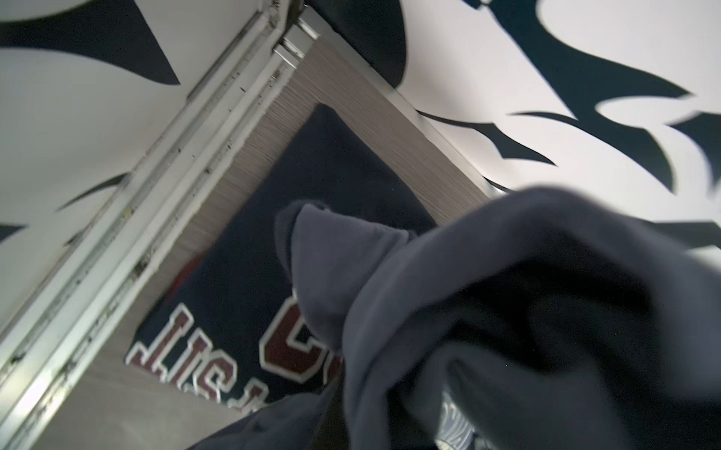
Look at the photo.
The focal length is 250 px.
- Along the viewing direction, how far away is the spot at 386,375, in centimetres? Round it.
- about 7 centimetres
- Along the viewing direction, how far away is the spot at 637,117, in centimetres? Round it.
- about 22 centimetres
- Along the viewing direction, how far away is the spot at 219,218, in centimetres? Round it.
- about 23 centimetres
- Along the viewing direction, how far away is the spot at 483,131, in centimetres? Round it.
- about 31 centimetres
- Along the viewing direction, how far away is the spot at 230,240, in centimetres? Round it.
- about 19 centimetres
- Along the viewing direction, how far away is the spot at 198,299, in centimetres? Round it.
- about 18 centimetres
